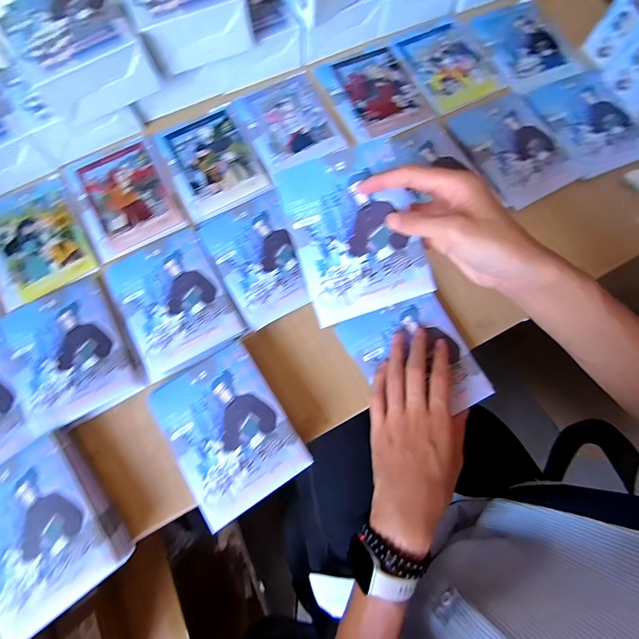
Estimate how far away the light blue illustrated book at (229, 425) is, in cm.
34.6
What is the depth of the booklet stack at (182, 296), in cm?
39.0
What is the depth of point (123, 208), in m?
0.423
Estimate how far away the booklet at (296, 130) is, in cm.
45.2
